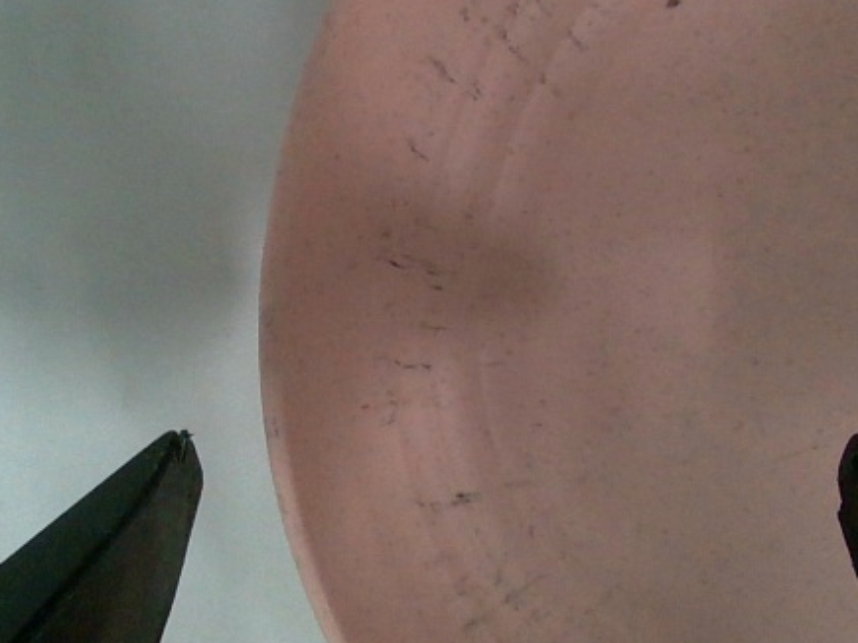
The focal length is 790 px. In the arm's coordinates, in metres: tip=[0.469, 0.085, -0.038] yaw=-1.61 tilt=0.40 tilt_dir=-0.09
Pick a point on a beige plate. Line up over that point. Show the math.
Beige plate: at (671, 182)
Where the gripper would land: (480, 385)
Error right in the picture: about 0.031 m
Error up in the picture: about 0.034 m
Picture right, in the arm's axes = (cos(yaw), sin(yaw)) = (cos(-1.61), sin(-1.61)) = (-0.039, -0.999)
Picture up, in the arm's axes = (-sin(yaw), cos(yaw)) = (0.999, -0.039)
Move = error right * picture right + error up * picture up = 0.031 * (-0.039, -0.999) + 0.034 * (0.999, -0.039) = (0.033, -0.032) m
New position = tip + move = (0.469, 0.085) + (0.033, -0.032) = (0.502, 0.053) m
Distance to move = sqrt(0.033^2 + (-0.032)^2) = 0.046 m
Lined up already (within 0.02 m)? 0.046 >= 0.02, so no
